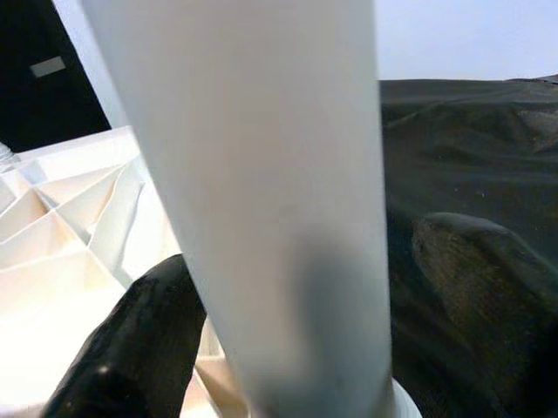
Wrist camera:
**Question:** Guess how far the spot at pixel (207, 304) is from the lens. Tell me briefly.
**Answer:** About 64 millimeters from the camera.

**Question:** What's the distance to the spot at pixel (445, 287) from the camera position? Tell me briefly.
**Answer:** Somewhere near 82 millimeters.

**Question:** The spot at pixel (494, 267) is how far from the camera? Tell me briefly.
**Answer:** About 68 millimeters from the camera.

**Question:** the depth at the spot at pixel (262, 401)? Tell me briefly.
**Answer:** 72 millimeters, roughly.

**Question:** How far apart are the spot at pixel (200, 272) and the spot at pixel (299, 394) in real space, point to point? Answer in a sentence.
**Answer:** My estimate is 31 millimeters.

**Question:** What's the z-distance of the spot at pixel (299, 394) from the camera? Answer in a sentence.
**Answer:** The depth is 67 millimeters.

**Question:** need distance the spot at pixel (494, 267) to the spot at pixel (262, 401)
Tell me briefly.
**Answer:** About 53 millimeters.

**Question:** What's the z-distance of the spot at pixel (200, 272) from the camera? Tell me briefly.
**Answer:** About 59 millimeters.

